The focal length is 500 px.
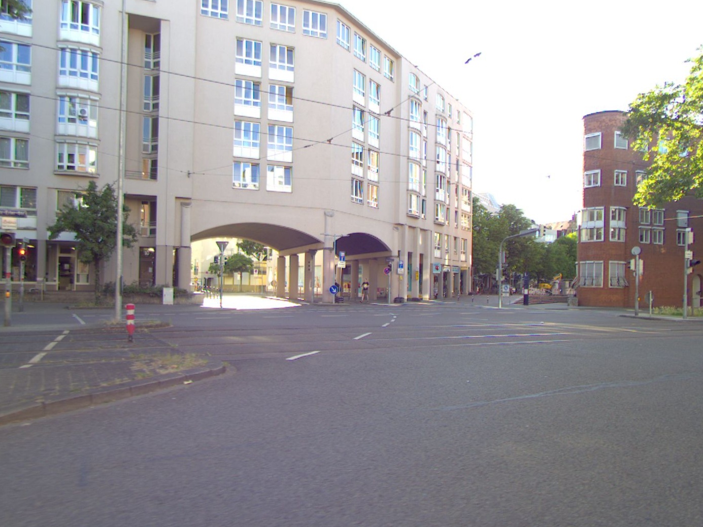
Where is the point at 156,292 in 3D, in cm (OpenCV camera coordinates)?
(-1186, 169, 2941)

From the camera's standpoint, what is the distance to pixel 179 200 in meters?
31.4

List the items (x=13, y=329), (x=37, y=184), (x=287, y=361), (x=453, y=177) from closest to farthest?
(x=287, y=361) < (x=13, y=329) < (x=37, y=184) < (x=453, y=177)

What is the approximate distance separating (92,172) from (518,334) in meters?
26.0

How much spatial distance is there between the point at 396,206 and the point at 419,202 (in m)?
4.61

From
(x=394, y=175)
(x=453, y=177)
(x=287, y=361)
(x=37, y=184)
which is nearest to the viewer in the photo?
(x=287, y=361)

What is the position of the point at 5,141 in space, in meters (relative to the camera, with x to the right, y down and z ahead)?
(-20.03, -6.78, 27.59)

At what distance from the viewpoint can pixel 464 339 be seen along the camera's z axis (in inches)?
493

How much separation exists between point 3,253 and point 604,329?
37.5m

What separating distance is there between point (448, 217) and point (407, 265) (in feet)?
23.6

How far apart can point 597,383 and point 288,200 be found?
2885cm

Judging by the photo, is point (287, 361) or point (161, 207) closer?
point (287, 361)

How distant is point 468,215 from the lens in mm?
58572

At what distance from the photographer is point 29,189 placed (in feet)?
92.2

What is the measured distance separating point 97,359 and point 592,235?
49.5m

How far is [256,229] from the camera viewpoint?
4074 cm

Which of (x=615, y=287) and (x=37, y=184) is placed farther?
(x=615, y=287)

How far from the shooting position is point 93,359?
742cm

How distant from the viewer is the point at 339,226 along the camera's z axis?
122 feet

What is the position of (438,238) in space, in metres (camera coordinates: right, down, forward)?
(8.66, -2.42, 51.52)

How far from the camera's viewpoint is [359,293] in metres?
44.2

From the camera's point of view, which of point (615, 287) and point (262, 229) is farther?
point (615, 287)

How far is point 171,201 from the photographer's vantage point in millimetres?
31049
